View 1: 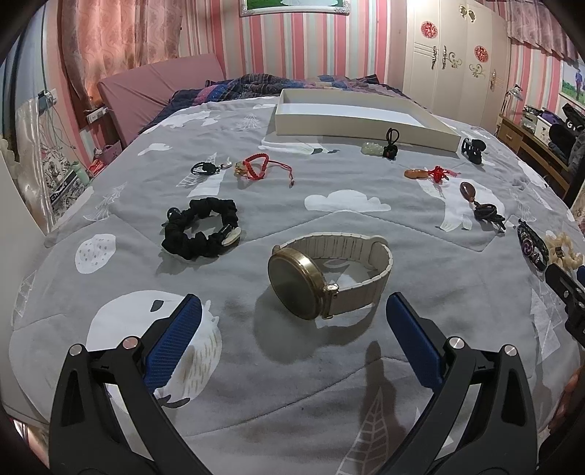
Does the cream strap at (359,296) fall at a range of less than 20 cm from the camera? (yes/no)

Yes.

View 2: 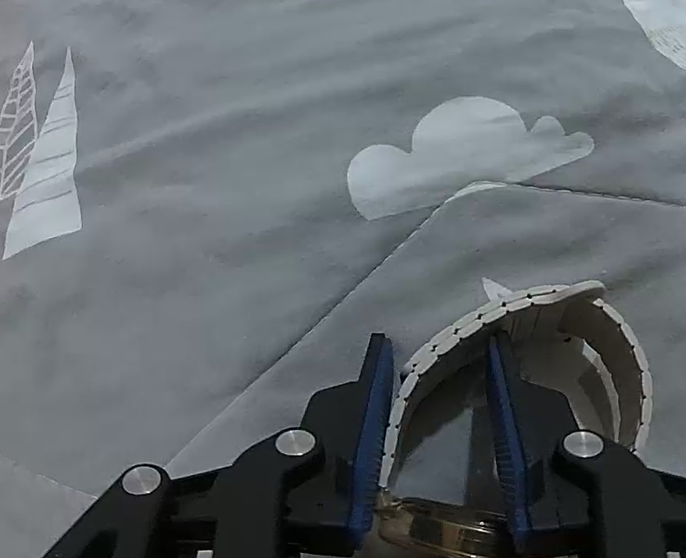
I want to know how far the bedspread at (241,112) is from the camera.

Roughly 15.6 cm from the viewpoint.

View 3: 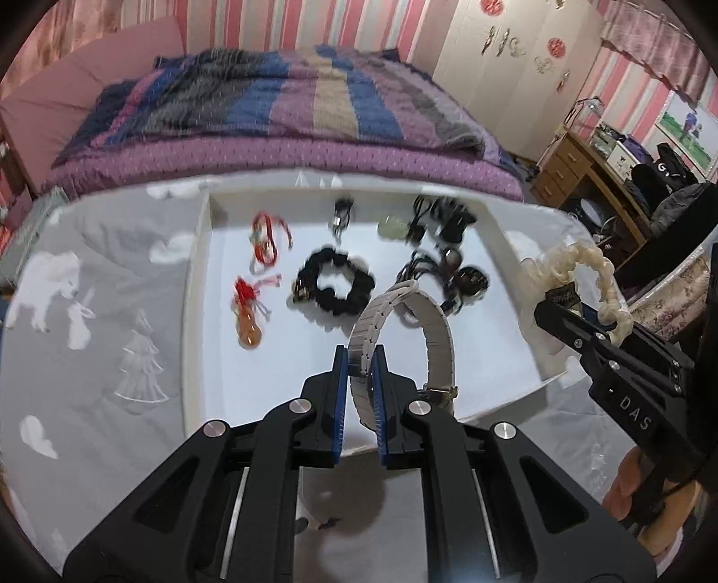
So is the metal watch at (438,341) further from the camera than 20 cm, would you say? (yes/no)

No.

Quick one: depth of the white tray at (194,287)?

I'd say 19.0 cm.

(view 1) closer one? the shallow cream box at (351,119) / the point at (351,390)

Looks like the point at (351,390).

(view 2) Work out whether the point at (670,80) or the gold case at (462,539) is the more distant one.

the point at (670,80)

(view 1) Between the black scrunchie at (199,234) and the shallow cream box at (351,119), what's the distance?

About 26.7 cm apart.

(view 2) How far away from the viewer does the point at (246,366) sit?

It's 13.3 cm away.

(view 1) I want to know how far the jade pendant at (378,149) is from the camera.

Around 27.7 cm.

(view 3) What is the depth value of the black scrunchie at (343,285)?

About 24.9 cm from the camera.

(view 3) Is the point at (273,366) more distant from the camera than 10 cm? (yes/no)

Yes.

